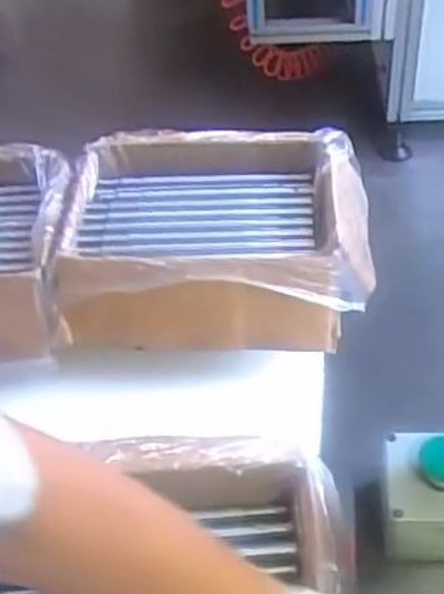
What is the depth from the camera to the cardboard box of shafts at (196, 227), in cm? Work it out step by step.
Edge pixels: (54, 255), (373, 257)
Real size across the view ≈ 35.4 cm
Size in pixels = √((373 − 54)² + (257 − 255)²) = 319 px
Focal length ≈ 850 px
Distance = focal length × real size ÷ size in pixels = 850 × 35.4 ÷ 319 = 94.3 cm
